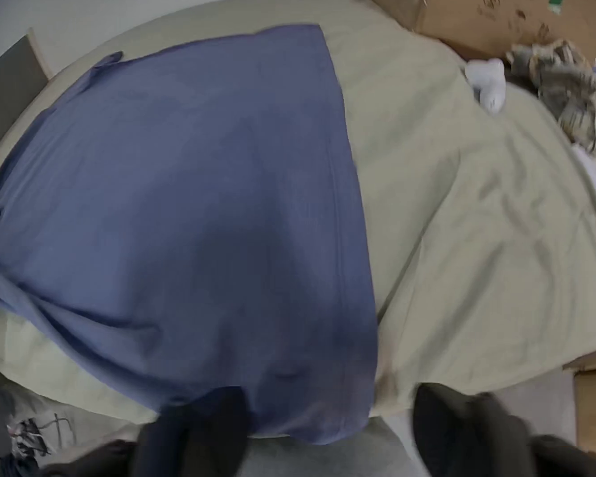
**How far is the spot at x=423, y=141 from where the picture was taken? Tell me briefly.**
Roughly 18.1 cm.

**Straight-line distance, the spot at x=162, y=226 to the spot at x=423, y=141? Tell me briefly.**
That's roughly 23.1 cm.

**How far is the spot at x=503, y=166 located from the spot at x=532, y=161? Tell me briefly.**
Roughly 5.5 cm in a straight line.

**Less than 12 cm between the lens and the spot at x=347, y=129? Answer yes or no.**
No.

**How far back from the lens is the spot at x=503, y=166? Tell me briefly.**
17.2 cm from the camera.

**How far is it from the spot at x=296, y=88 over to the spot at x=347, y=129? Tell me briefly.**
Straight line: 12.6 cm.

